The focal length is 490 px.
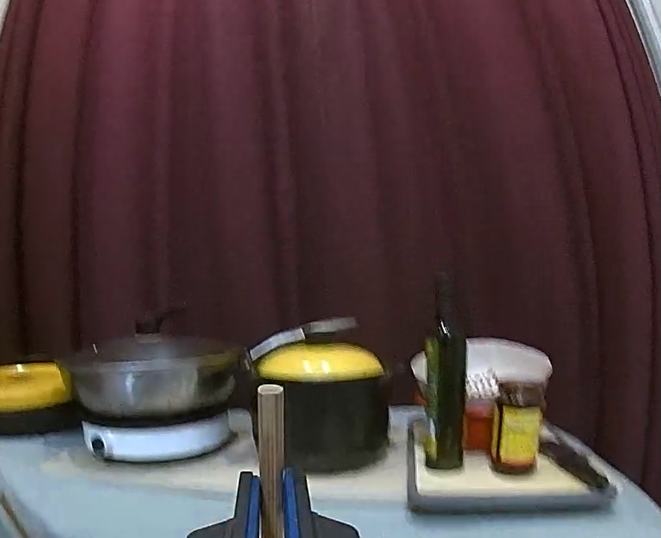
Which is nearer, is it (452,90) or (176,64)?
(452,90)

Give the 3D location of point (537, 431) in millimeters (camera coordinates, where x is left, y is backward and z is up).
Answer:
(-287, -586, -205)

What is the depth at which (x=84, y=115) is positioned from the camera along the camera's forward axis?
3.865 feet

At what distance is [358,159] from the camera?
1043mm

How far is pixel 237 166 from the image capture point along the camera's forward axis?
1.103 meters

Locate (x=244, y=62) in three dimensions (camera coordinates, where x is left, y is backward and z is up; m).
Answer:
(0.195, -1.117, 0.521)

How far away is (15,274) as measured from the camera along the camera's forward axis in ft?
3.698

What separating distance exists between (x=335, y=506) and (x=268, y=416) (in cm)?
53.6

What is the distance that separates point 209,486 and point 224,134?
794mm

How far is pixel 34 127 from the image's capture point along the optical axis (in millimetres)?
1152

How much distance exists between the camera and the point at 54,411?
0.735 meters

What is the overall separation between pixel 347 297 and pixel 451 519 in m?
0.572

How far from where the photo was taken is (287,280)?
1.129 m

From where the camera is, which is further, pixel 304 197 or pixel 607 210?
pixel 304 197

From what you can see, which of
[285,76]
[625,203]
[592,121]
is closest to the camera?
[625,203]

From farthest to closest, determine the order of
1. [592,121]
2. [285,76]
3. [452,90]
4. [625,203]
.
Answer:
[285,76] > [452,90] > [592,121] > [625,203]

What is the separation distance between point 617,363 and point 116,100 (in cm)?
132.0

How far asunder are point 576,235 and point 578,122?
0.821 feet

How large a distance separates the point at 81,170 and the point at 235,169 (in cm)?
44.7

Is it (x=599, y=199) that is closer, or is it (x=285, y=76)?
(x=599, y=199)

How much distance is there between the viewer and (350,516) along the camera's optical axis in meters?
0.552

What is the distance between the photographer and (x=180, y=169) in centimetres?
115.0

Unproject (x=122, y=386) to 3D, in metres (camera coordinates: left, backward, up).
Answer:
(0.303, -0.643, -0.165)
